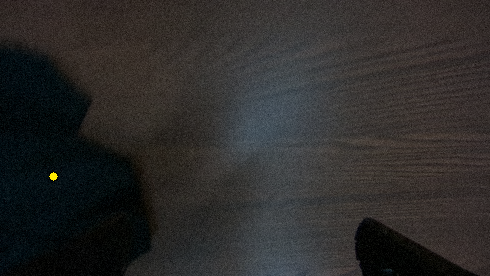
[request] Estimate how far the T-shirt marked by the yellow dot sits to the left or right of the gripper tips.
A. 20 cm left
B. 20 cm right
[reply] A. 20 cm left
